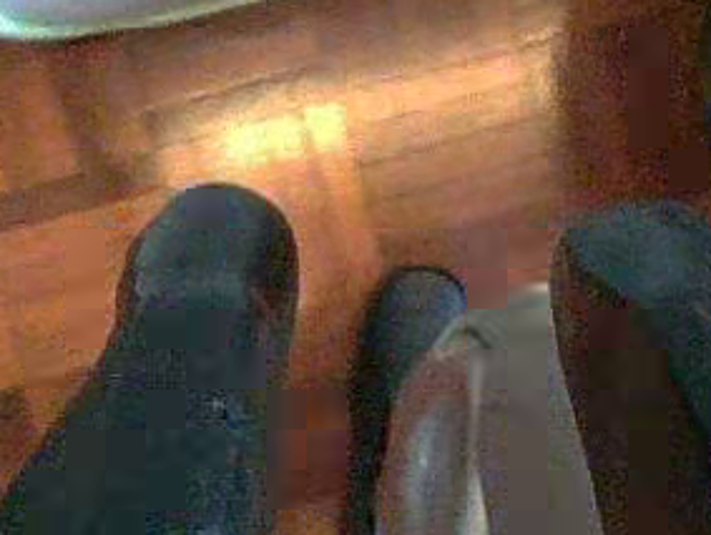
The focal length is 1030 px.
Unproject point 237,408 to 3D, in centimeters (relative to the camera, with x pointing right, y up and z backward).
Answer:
(-0.8, -0.9, -6.8)

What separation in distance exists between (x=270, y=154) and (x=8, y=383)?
215 mm

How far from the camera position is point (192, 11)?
0.593 metres

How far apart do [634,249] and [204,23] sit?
1.811ft

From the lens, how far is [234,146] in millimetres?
611

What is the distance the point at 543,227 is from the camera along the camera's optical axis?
0.621 m

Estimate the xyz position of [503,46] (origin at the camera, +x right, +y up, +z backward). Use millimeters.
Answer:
(90, 135, -613)

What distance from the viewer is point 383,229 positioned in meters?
0.623

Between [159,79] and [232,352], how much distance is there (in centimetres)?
56.5

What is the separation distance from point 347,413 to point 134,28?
0.264 metres

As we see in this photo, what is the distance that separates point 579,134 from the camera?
61.8 centimetres

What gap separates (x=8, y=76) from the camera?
0.614 metres

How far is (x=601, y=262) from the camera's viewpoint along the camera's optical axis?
89 mm

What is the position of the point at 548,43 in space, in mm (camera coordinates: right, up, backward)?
(117, 136, -612)

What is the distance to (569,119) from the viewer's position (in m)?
0.617

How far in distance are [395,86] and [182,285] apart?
1.805ft

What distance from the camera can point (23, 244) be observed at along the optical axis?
0.629 m

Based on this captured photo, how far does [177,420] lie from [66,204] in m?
0.585

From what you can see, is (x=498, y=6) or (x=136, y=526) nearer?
(x=136, y=526)
